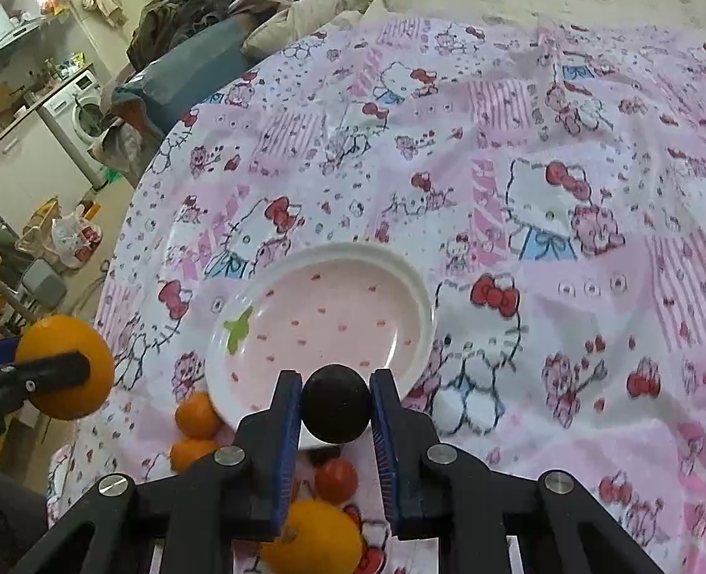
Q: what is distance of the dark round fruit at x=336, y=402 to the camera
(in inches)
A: The camera is 4.4 in from the dark round fruit at x=336, y=402.
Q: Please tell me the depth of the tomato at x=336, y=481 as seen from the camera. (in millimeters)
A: The camera is 229 mm from the tomato at x=336, y=481.
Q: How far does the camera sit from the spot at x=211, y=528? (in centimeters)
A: 5.6 cm.
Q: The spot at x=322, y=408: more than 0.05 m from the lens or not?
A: Yes.
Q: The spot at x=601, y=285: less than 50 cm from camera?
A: Yes.
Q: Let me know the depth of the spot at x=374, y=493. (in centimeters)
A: Maybe 23.3 cm.
